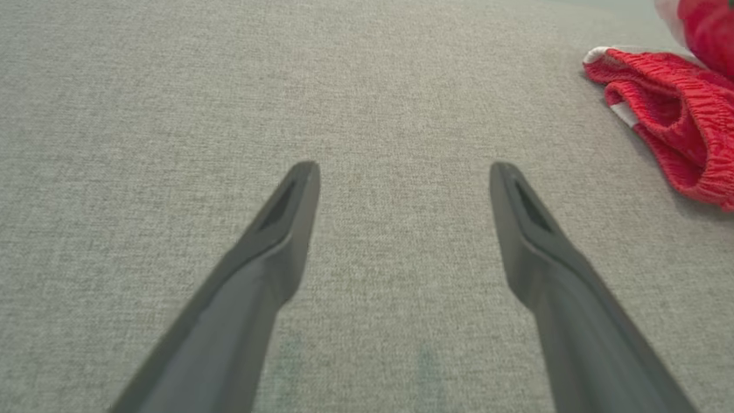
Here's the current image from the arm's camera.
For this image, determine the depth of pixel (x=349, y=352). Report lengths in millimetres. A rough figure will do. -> 148
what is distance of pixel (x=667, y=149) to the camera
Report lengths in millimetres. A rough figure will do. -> 223
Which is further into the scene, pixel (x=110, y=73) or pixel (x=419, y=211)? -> pixel (x=110, y=73)
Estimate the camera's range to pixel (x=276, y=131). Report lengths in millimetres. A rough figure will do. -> 201
